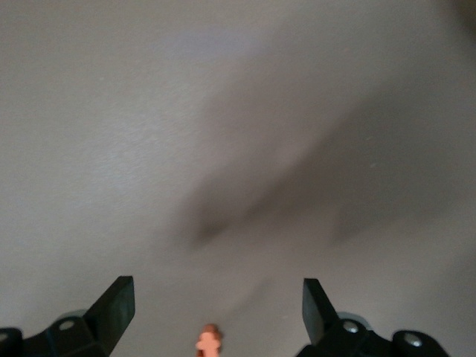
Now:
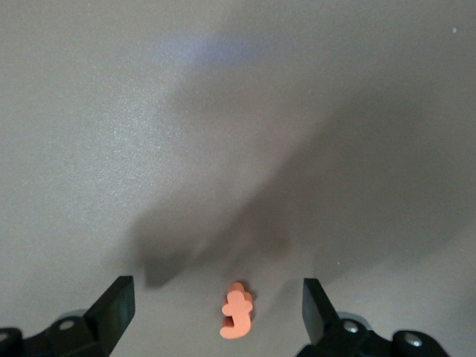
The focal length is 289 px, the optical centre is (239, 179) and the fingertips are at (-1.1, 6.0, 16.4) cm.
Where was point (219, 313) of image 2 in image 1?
[195, 345]
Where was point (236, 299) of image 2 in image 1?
[208, 338]
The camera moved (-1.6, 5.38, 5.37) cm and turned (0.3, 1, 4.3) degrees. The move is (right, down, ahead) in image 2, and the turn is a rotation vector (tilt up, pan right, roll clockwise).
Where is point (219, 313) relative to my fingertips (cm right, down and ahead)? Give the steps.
In image 1: (195, 345)
Lens distortion: small
Without the rotation = (195, 345) rotated by (-0.3, -1, -4.3) degrees = (202, 350)
Shift in y = 350 - 313 = 37 px
Pixels from centre = 350 - 179 = 171 px
Depth = (focal length * move down - pixels from centre * move ahead) / shift = (289 * 5.38 - 171 * 5.37) / 37 = (1554.82 - 918.27) / 37 = 636.55 / 37 = 17.2 cm
Right of the camera = (x - centre x) * depth / focal length = (219 - 239) * 17.2 / 289 = -1.2 cm
Down from the camera = (y - centre y) * depth / focal length = (313 - 179) * 17.2 / 289 = 8.0 cm
From the fingertips = (right, down, depth) - fingertips = (-1.2, 8.0, 17.2) - (-1.1, 6.0, 16.4) = (-0.1, 2.0, 0.8) cm
Would closing now pinch that exact spot? no
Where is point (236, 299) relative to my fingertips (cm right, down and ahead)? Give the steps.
In image 1: (208, 338)
Lens distortion: small
Without the rotation = (208, 338) rotated by (-0.3, -1, -4.3) degrees = (215, 342)
Shift in y = 342 - 299 = 43 px
Pixels from centre = 342 - 179 = 163 px
Depth = (focal length * move down - pixels from centre * move ahead) / shift = (289 * 5.38 - 163 * 5.37) / 43 = (1554.82 - 875.31) / 43 = 679.51 / 43 = 15.8 cm
Right of the camera = (x - centre x) * depth / focal length = (236 - 239) * 15.8 / 289 = -0.2 cm
Down from the camera = (y - centre y) * depth / focal length = (299 - 179) * 15.8 / 289 = 6.6 cm
From the fingertips = (right, down, depth) - fingertips = (-0.2, 6.6, 15.8) - (-1.1, 6.0, 16.4) = (0.9, 0.6, -0.6) cm
Would closing now pinch that exact spot? yes
